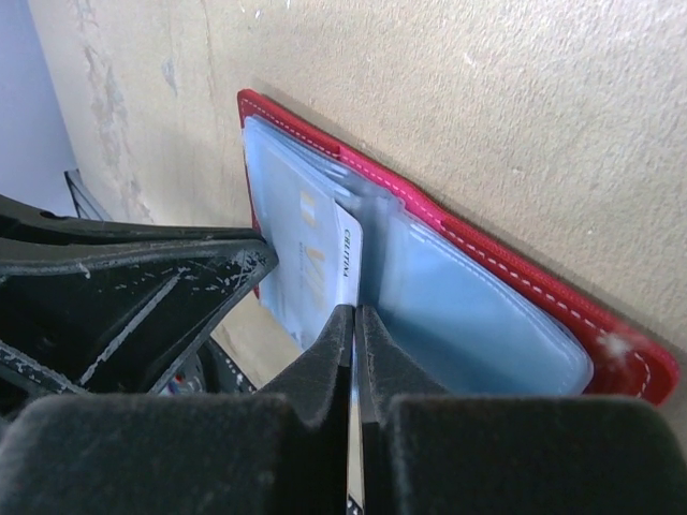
1. How much is the distance from point <507, 32> to point <193, 172>, in mm?
201 millimetres
2. For this image, determine the depth of point <573, 249>. [mm]
97 millimetres
3. Checking: how far is point <345, 208> from my camera right now, in mm?
139 millimetres
4. how far is it point <663, 202> to point <573, 249>
[mm]
20 millimetres
5. Which one is less deep in the scene, point <443, 236> or point <193, 172>?
Point <443, 236>
